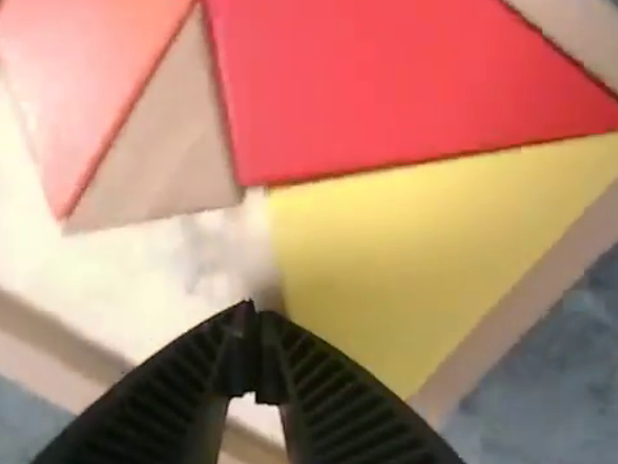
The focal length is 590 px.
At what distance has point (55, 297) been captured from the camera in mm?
124

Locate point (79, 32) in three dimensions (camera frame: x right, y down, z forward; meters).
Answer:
(-0.041, -0.035, 0.104)

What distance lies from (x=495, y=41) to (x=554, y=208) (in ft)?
0.11

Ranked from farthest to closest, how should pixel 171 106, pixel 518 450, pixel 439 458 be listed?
pixel 518 450
pixel 171 106
pixel 439 458

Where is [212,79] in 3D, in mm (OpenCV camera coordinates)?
(-18, -28, 107)

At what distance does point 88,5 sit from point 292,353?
0.235 ft

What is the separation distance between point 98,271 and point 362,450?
2.59 inches

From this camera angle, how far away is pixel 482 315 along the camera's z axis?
0.12 m

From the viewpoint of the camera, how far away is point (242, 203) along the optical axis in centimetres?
11.7

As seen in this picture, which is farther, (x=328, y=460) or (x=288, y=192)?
(x=288, y=192)

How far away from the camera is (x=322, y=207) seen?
0.377 feet

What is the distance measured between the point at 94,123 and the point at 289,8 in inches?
1.64

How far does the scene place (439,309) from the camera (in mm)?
122

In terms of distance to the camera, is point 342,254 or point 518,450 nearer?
point 342,254

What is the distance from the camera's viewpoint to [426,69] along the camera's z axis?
0.343ft

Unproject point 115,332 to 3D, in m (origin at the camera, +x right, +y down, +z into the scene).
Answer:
(-0.041, 0.022, 0.126)

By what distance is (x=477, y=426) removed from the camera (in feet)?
0.45

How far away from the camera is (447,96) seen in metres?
0.11

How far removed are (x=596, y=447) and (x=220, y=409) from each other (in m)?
0.09

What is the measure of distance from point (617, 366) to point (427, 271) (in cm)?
5.1

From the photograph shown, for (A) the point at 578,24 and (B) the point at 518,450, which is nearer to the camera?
(A) the point at 578,24

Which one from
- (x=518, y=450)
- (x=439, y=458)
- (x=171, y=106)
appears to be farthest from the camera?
(x=518, y=450)

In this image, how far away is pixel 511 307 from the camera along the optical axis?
0.12 m
